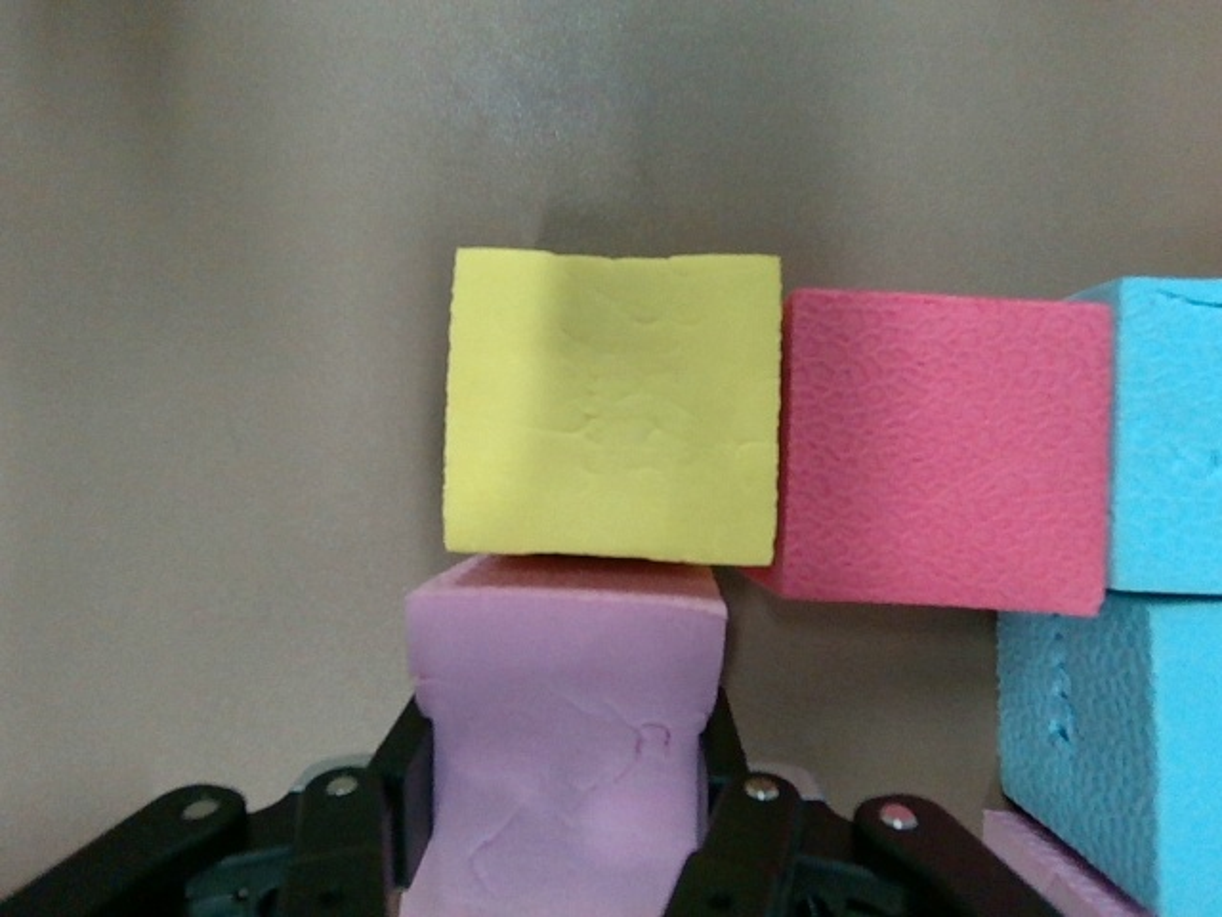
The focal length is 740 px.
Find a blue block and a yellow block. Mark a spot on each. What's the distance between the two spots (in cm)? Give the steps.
Blue block: pixel (1169, 319), depth ≈ 13.6 cm
Yellow block: pixel (613, 396), depth ≈ 14.1 cm
Gap in the image plane ≈ 10.4 cm
Depth gap = 14.1 - 13.6 = 0.5 cm
Total distance = sqrt(gap in the image plane^2 + depth gap^2) = sqrt(10.4^2 + 0.5^2) = 10.4 cm
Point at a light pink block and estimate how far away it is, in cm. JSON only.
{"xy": [1051, 868], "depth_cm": 16.5}
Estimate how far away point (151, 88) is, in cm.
20.3
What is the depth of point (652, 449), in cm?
14.0
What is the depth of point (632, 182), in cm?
20.0
